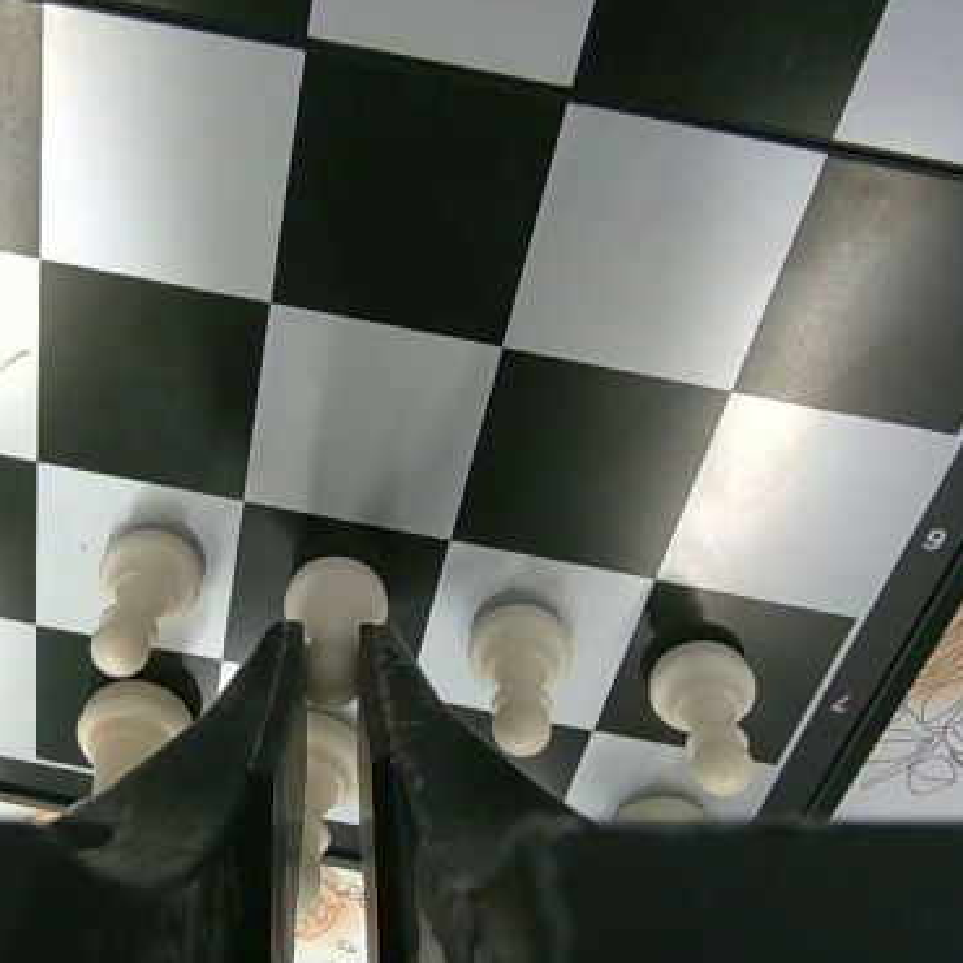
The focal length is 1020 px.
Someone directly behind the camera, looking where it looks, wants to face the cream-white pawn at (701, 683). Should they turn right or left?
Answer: right
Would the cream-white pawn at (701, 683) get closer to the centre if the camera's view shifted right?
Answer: yes
